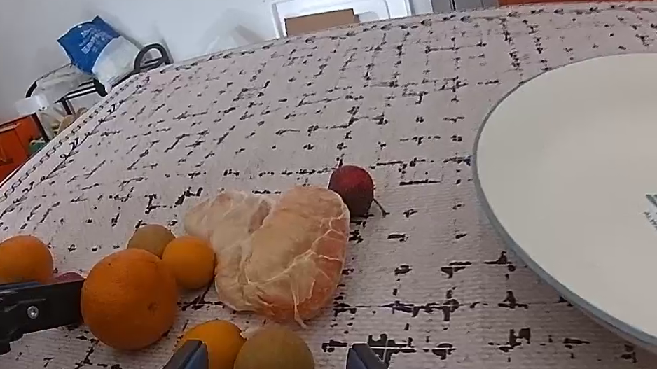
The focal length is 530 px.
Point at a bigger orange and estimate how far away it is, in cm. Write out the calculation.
Pixel: (129, 295)
Opposite edges: (128, 249), (128, 349)
Size in pixels = 349 − 249 = 100 px
Actual size ≈ 4.1 cm
Distance = focal length × actual size / size in pixels = 530 × 4.1 / 100 = 21.7 cm
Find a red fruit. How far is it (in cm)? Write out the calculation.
Pixel: (351, 180)
Opposite edges: (338, 167), (370, 206)
Size in pixels = √((370 − 338)² + (206 − 167)²) = 50 px
Actual size ≈ 2.3 cm
Distance = focal length × actual size / size in pixels = 530 × 2.3 / 50 = 24.4 cm
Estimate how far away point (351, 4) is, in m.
1.60
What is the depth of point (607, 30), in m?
0.33
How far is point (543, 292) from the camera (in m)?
0.17
